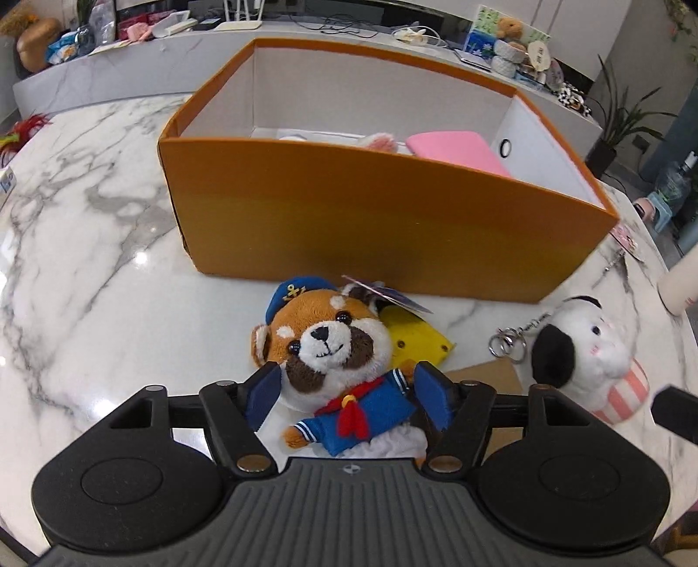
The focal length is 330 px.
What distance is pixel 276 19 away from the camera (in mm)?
1055

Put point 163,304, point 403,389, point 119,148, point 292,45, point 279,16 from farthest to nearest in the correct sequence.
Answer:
1. point 279,16
2. point 119,148
3. point 292,45
4. point 163,304
5. point 403,389

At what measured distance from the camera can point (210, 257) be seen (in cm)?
20.5

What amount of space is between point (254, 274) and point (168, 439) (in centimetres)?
17.0

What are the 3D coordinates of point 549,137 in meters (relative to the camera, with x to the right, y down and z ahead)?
(0.188, -0.145, 0.240)

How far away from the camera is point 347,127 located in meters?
0.34

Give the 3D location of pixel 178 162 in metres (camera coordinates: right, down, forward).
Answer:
(-0.087, -0.066, 0.140)

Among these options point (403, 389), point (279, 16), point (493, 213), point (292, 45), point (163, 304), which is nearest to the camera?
point (403, 389)

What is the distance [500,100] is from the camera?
29.4 centimetres

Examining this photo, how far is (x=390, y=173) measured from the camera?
0.15m

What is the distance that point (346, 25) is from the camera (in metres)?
1.10

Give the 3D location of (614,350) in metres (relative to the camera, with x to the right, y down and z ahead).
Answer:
(0.178, 0.040, 0.164)

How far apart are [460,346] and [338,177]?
0.15 metres

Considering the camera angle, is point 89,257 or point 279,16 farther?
point 279,16

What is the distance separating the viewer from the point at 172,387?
0.18 metres

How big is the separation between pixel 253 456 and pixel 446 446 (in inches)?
1.72

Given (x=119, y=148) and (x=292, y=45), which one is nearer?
(x=292, y=45)

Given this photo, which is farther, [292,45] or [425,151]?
[292,45]

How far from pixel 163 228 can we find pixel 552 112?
162.5cm

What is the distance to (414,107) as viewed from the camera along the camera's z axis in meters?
0.31

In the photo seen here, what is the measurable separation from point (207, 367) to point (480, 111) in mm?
369

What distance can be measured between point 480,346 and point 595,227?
4.91 inches

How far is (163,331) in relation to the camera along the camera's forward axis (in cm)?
19.6
